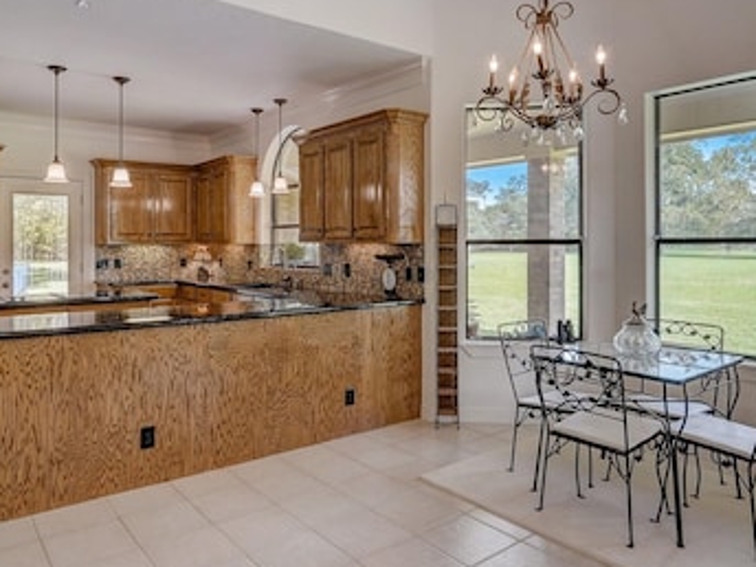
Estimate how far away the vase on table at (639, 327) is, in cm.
321.5
